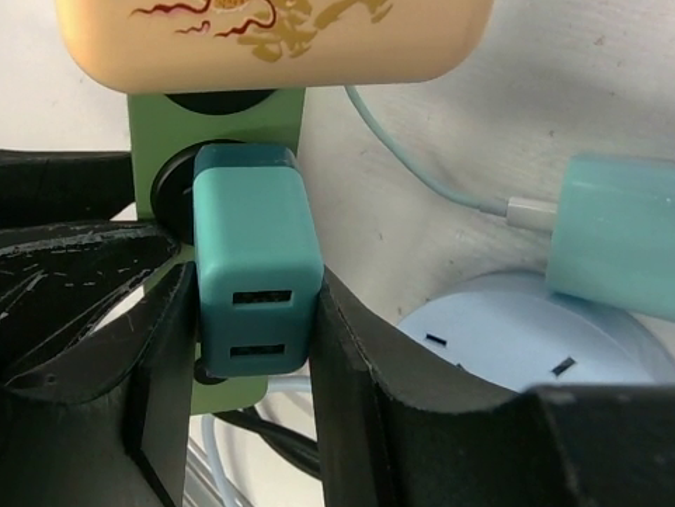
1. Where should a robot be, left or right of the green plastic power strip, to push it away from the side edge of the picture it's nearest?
Left
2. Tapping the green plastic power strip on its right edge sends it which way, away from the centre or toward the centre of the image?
Away from the centre
